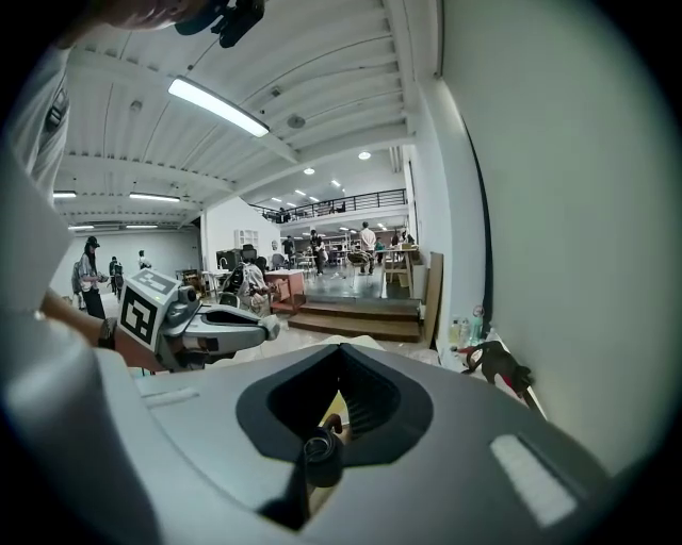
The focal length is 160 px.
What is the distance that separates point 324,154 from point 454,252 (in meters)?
2.410

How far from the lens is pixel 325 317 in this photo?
2.326 meters

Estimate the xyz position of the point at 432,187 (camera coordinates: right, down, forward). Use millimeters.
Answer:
(917, -817, 1429)

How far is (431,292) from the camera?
5.593 feet

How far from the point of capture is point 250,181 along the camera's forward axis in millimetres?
2927

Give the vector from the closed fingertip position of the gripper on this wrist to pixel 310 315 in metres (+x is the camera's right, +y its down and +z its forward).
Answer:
(-0.487, 0.698, 2.335)

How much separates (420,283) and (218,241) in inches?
198.60

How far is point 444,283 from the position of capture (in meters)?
1.220

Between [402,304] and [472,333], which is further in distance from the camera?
[402,304]

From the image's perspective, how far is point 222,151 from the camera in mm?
1945

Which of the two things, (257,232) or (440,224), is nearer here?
(440,224)

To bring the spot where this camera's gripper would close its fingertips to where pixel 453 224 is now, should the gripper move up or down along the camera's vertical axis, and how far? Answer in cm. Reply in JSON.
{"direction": "up", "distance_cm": 35.1}

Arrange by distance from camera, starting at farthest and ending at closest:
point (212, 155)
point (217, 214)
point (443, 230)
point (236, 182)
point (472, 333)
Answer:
1. point (217, 214)
2. point (236, 182)
3. point (212, 155)
4. point (443, 230)
5. point (472, 333)

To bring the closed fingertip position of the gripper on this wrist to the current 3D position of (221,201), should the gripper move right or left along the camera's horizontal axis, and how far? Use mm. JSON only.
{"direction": "left", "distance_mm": 3087}

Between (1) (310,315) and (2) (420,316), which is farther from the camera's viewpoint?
(1) (310,315)

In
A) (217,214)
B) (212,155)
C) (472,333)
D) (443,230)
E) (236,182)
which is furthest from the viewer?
(217,214)

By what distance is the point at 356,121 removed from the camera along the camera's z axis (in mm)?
1807

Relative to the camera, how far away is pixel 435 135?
922mm

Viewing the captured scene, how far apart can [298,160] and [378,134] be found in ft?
4.545

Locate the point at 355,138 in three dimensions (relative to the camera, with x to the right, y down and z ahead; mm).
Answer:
(200, -1970, 2080)

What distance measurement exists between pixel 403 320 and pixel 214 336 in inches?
85.33

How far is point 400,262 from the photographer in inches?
120.73

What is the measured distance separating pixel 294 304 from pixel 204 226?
3.695 metres

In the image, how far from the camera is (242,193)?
10.614ft

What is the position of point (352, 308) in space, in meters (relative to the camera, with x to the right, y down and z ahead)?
(0.149, 0.610, 2.381)

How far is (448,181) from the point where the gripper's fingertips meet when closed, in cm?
128.7

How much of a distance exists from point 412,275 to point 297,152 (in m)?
2.766
